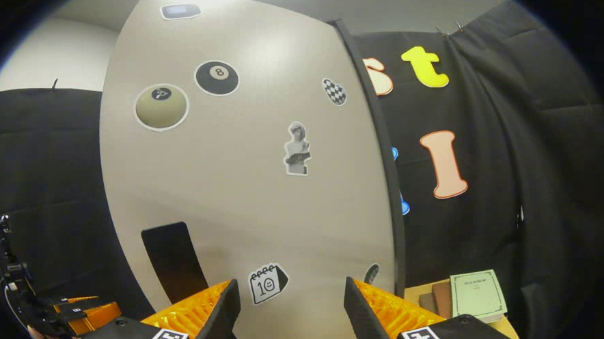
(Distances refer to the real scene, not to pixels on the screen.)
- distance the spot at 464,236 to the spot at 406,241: 29.5 centimeters
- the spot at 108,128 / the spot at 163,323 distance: 14.6 centimeters
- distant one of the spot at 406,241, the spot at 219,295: the spot at 406,241
